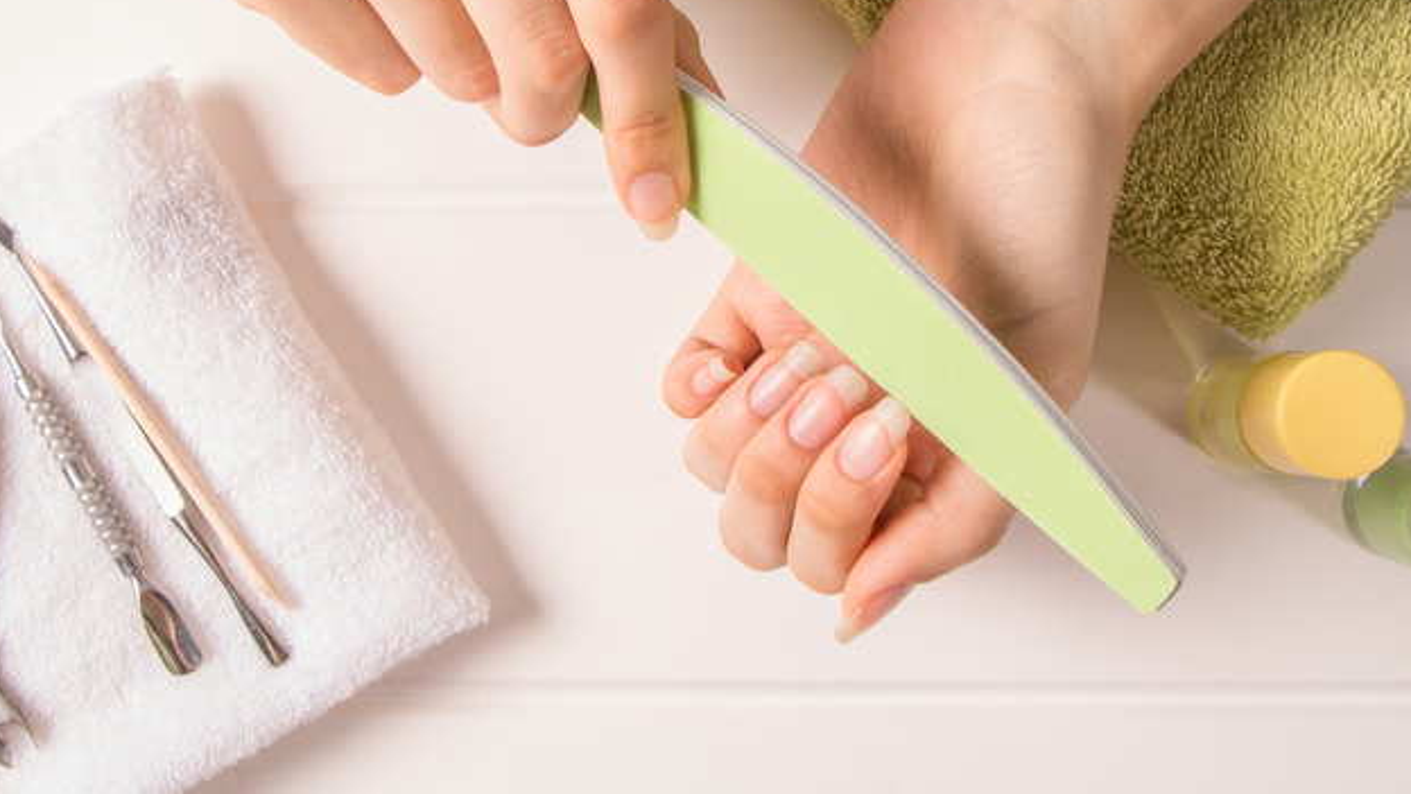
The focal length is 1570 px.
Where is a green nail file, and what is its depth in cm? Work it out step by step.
Location: (916, 342)
Endpoints: (591, 80), (1174, 591)
Apparent size = sqrt((1174 - 591)^2 + (591 - 80)^2) = 775 px
Real size ≈ 14.4 cm
Distance from the camera = focal length * real size / apparent size = 1570 * 14.4 / 775 = 29.2 cm
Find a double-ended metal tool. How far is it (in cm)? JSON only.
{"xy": [143, 453], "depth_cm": 37.0}
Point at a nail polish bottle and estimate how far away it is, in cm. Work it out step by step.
Location: (1299, 415)
Endpoints: (1190, 410), (1405, 417)
Apparent size = sqrt((1405 - 1190)^2 + (417 - 410)^2) = 215 px
Real size ≈ 4.7 cm
Distance from the camera = focal length * real size / apparent size = 1570 * 4.7 / 215 = 34.3 cm
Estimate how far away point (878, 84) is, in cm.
36.4
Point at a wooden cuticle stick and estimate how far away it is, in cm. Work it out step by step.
Location: (157, 435)
Endpoints: (26, 254), (283, 607)
Apparent size = sqrt((283 - 26)^2 + (607 - 254)^2) = 437 px
Real size ≈ 10.3 cm
Distance from the camera = focal length * real size / apparent size = 1570 * 10.3 / 437 = 37.0 cm
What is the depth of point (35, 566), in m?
0.374
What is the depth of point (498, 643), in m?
0.390
